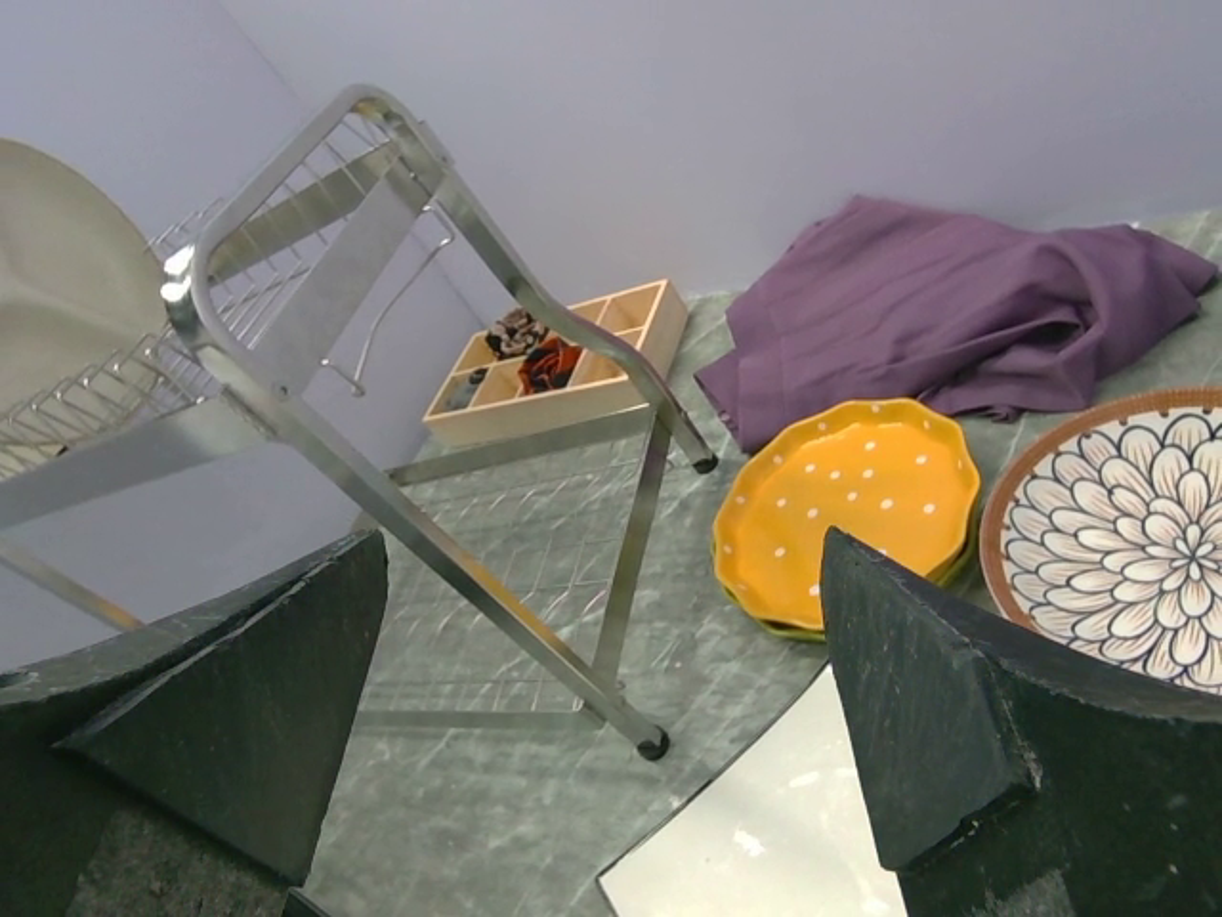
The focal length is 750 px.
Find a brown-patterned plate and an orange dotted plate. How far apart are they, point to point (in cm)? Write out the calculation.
Brown-patterned plate: pixel (1100, 533), depth ≈ 44.1 cm
Orange dotted plate: pixel (884, 472), depth ≈ 54.2 cm
Offset across the image ≈ 10.0 cm
Depth offset = 54.2 - 44.1 = 10.1 cm
Total distance = √(offset across the image² + depth offset²) = √(10.0² + 10.1²) = 14.2 cm
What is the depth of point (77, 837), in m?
0.068
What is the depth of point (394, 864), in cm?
57.6
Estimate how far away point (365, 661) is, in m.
0.138
